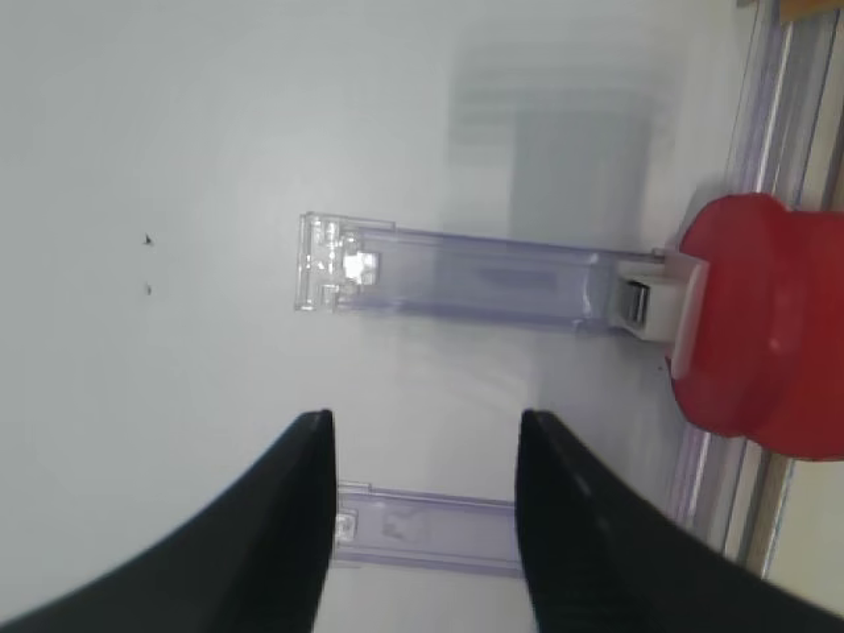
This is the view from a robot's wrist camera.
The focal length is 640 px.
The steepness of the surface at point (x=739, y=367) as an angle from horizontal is 76 deg.
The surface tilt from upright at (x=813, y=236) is 45 deg.
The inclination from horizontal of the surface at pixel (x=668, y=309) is 14 deg.
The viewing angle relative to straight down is 14 deg.
